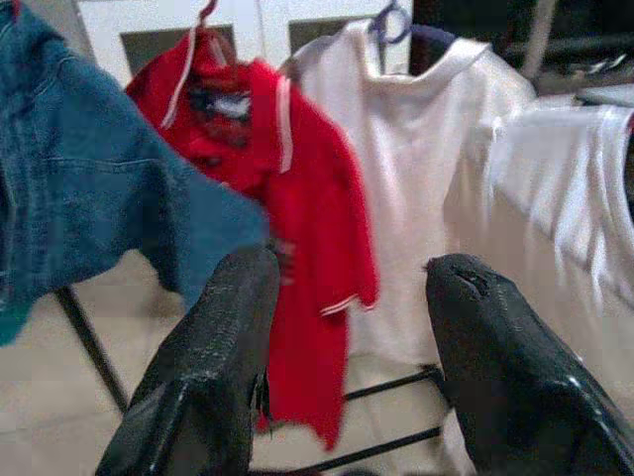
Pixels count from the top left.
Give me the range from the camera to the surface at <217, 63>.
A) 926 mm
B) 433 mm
B
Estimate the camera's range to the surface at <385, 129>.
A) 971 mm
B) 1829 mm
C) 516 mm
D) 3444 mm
C
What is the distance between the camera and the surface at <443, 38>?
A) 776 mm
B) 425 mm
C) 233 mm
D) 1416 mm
B
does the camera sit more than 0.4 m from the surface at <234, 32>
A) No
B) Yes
B
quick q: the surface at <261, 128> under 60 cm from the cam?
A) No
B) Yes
B
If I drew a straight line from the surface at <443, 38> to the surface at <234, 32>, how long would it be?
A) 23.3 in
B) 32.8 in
A
